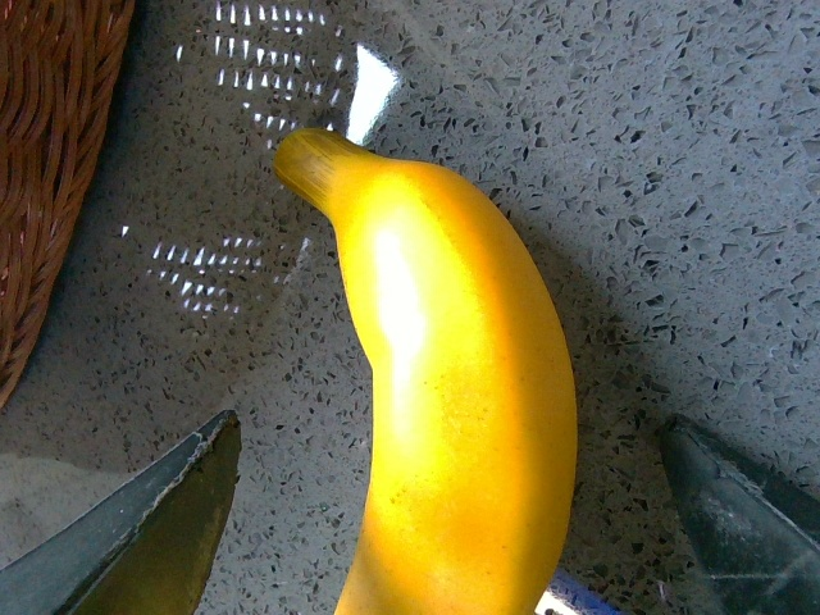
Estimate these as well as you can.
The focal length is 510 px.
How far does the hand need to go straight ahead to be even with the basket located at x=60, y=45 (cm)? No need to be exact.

7 cm

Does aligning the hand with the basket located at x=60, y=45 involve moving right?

no

